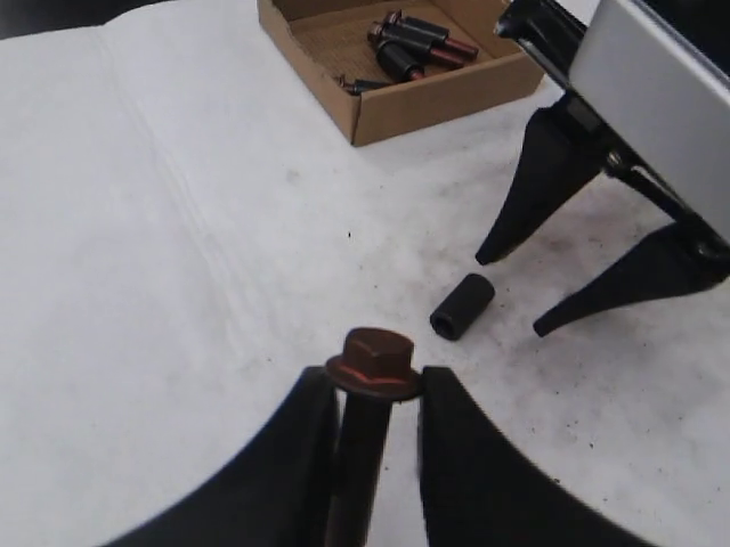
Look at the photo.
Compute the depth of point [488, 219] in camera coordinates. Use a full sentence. Point [488, 219] lies at roughly 33.3cm from the camera.
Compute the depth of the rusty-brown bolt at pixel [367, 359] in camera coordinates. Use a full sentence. The rusty-brown bolt at pixel [367, 359] lies at roughly 10.7cm from the camera.
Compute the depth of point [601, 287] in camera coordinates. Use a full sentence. Point [601, 287] lies at roughly 20.1cm from the camera.
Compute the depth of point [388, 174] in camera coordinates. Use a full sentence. Point [388, 174] lies at roughly 34.7cm from the camera.
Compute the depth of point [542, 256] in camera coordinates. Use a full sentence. Point [542, 256] lies at roughly 31.8cm from the camera.
